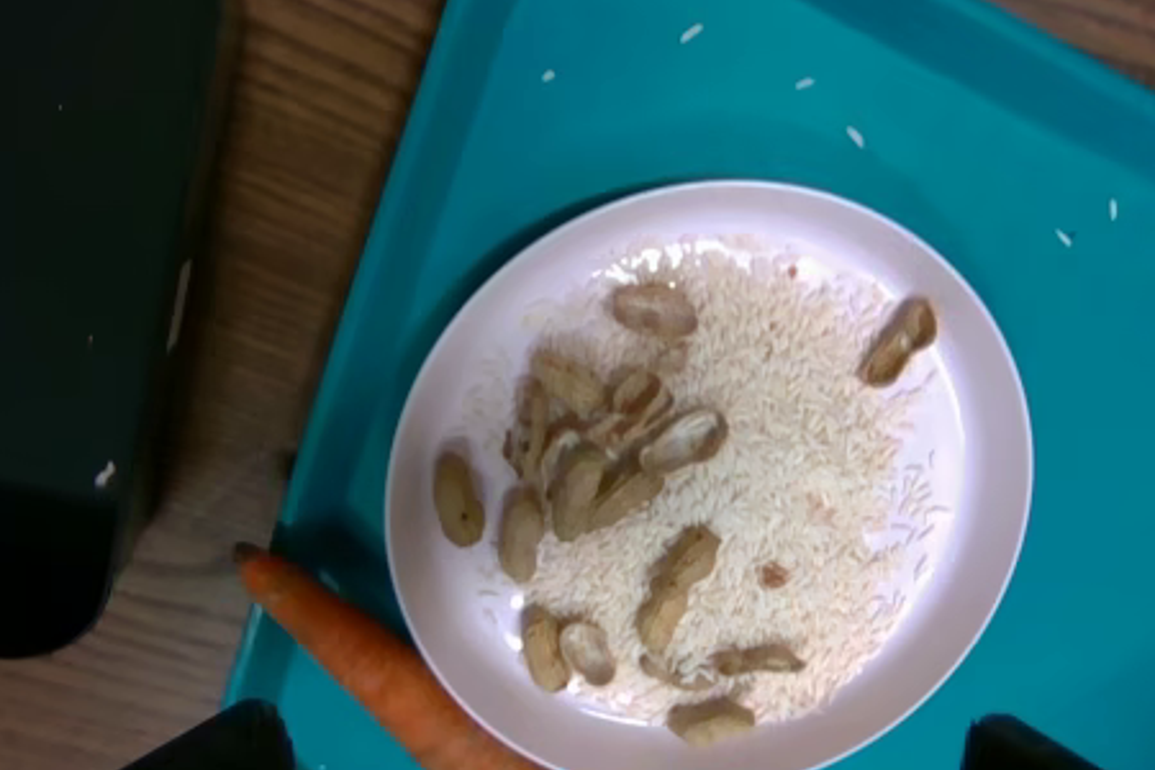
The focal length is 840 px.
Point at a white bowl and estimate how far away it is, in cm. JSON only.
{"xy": [622, 755], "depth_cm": 26.3}
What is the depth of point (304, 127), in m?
0.21
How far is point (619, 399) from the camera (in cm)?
22.9
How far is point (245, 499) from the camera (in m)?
0.24
